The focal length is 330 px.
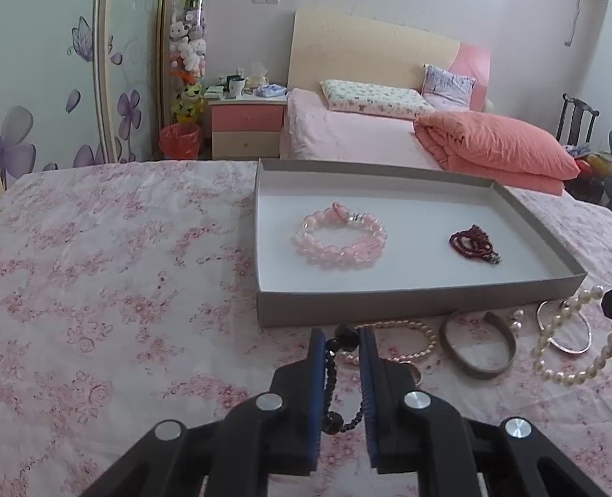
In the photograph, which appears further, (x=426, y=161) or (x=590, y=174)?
(x=590, y=174)

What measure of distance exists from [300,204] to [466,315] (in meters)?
0.20

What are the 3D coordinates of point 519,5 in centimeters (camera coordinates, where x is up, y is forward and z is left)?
(199.1, 168.3, -162.2)

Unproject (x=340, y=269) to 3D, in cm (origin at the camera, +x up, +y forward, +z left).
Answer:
(-1.8, 27.8, -2.9)

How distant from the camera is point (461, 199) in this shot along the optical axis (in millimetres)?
404

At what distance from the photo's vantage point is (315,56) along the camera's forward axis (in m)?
1.91

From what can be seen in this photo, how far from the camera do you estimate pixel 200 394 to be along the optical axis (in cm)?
18.0

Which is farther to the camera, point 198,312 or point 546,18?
point 546,18

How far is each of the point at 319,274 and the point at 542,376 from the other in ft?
0.67

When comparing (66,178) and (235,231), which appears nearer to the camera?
(235,231)

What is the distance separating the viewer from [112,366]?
18.4 centimetres

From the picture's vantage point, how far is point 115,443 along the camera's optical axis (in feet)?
0.47

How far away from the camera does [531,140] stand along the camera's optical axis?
1.15 meters

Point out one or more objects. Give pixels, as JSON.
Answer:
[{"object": "black bead strand", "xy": [331, 380]}]

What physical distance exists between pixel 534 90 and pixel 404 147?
194.2 cm

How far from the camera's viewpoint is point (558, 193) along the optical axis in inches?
48.35

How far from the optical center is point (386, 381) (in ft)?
0.27

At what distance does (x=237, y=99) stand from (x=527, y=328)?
1.92 meters
